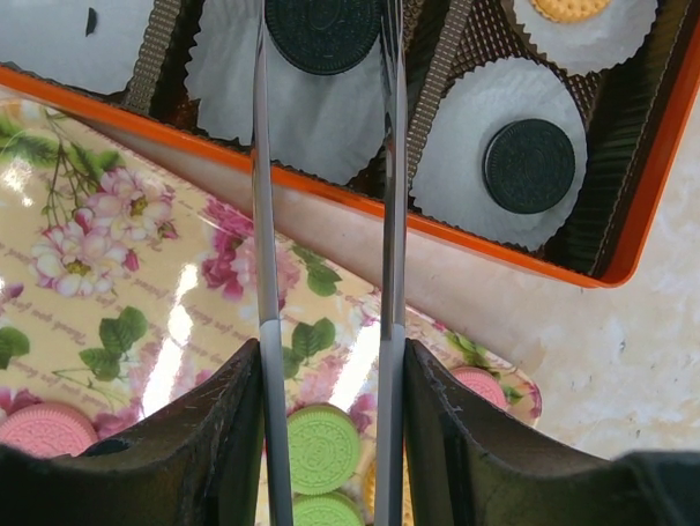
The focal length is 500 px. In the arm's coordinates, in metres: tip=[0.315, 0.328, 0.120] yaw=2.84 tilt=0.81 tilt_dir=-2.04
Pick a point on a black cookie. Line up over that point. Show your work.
Black cookie: at (529, 158)
Going straight down, the gripper lands at: (305, 308)
Gap right in the image: about 0.109 m
Gap up in the image: about 0.075 m
Image right, in the arm's axes = (cos(yaw), sin(yaw)) = (cos(2.84), sin(2.84)) = (-0.955, 0.297)
Image up, in the arm's axes = (-sin(yaw), cos(yaw)) = (-0.297, -0.955)
Move = gap right * image right + gap up * image up = 0.109 * (-0.955, 0.297) + 0.075 * (-0.297, -0.955) = (-0.126, -0.039) m
New position = tip + move = (0.315, 0.328) + (-0.126, -0.039) = (0.189, 0.289) m
Distance to move = sqrt((-0.126)^2 + (-0.039)^2) = 0.132 m
Lined up already (within 0.02 m)? 0.132 >= 0.02, so no
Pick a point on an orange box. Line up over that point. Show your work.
Orange box: at (615, 254)
Going straight down, the gripper lands at: (305, 308)
Gap right in the image: about 0.134 m
Gap up in the image: about 0.028 m
Image right, in the arm's axes = (cos(yaw), sin(yaw)) = (cos(2.84), sin(2.84)) = (-0.955, 0.297)
Image up, in the arm's axes = (-sin(yaw), cos(yaw)) = (-0.297, -0.955)
Move = gap right * image right + gap up * image up = 0.134 * (-0.955, 0.297) + 0.028 * (-0.297, -0.955) = (-0.136, 0.013) m
New position = tip + move = (0.315, 0.328) + (-0.136, 0.013) = (0.179, 0.341) m
Distance to move = sqrt((-0.136)^2 + 0.013^2) = 0.137 m
Lined up already (within 0.02 m)? 0.137 >= 0.02, so no
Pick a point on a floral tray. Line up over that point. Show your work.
Floral tray: at (67, 283)
Going straight down, the gripper lands at: (305, 308)
Gap right in the image: about -0.107 m
Gap up in the image: about 0.013 m
Image right, in the arm's axes = (cos(yaw), sin(yaw)) = (cos(2.84), sin(2.84)) = (-0.955, 0.297)
Image up, in the arm's axes = (-sin(yaw), cos(yaw)) = (-0.297, -0.955)
Move = gap right * image right + gap up * image up = -0.107 * (-0.955, 0.297) + 0.013 * (-0.297, -0.955) = (0.098, -0.044) m
New position = tip + move = (0.315, 0.328) + (0.098, -0.044) = (0.413, 0.284) m
Distance to move = sqrt(0.098^2 + (-0.044)^2) = 0.107 m
Lined up already (within 0.02 m)? 0.107 >= 0.02, so no
